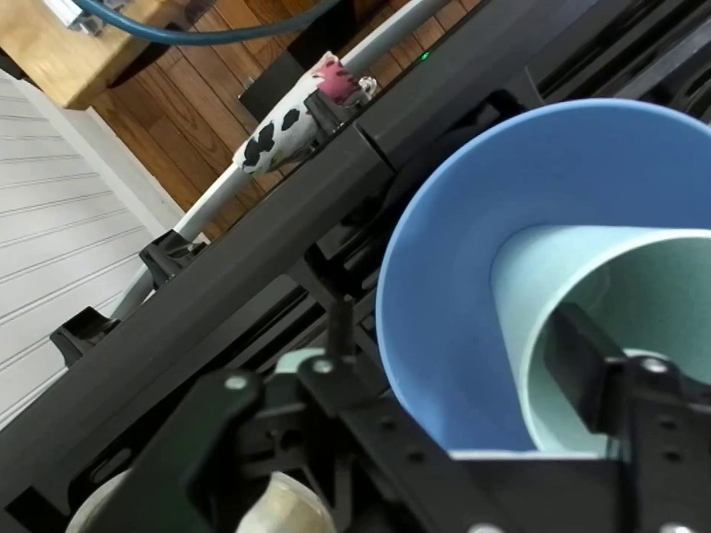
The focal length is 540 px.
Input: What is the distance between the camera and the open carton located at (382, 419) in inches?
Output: There isn't an open carton in this view.
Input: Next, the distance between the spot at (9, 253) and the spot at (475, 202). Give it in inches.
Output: Close to 27.8 inches.
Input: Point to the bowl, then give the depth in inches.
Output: (443, 296), 11.1 inches
